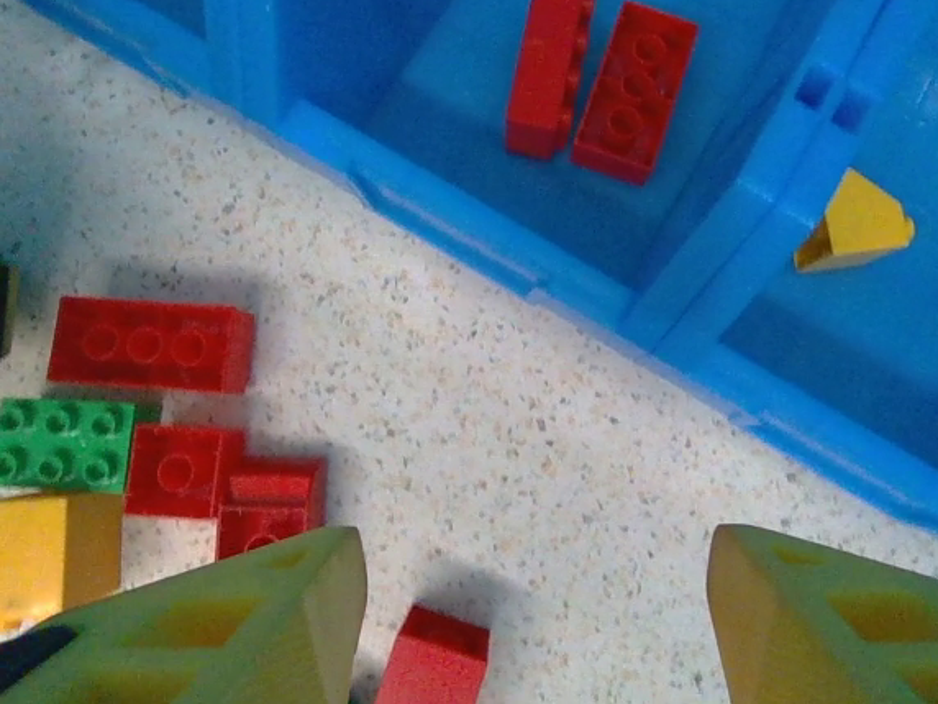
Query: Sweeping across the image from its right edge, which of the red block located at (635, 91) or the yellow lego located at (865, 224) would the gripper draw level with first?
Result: the yellow lego
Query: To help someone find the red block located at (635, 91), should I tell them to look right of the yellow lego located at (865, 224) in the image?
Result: no
